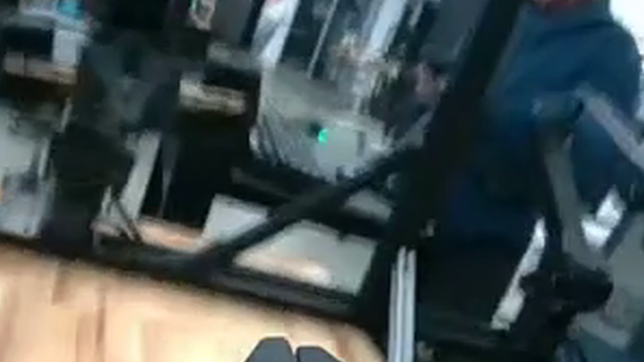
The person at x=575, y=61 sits 140.4 centimeters from the camera.
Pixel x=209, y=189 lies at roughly 102.4 centimeters from the camera.
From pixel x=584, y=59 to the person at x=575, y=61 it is 1.5 centimeters.
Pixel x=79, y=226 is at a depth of 71.0 centimeters.
